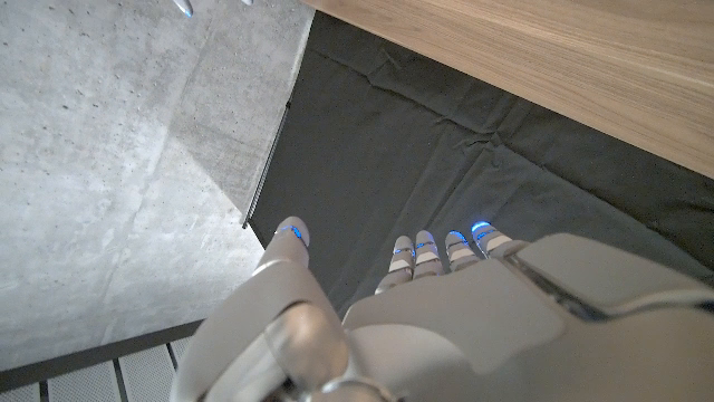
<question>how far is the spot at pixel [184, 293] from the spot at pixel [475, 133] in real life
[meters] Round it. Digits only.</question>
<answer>1.44</answer>
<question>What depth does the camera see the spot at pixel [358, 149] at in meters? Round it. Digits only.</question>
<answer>0.78</answer>
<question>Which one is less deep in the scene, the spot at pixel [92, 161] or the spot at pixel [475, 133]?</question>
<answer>spot at pixel [475, 133]</answer>
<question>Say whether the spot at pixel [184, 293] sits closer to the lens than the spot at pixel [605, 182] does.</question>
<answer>Nope</answer>
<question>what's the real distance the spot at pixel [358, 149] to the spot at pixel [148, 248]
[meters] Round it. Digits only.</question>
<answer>0.94</answer>
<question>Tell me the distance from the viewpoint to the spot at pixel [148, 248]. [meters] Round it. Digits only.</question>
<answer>1.00</answer>
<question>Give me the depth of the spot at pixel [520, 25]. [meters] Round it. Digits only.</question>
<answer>0.32</answer>
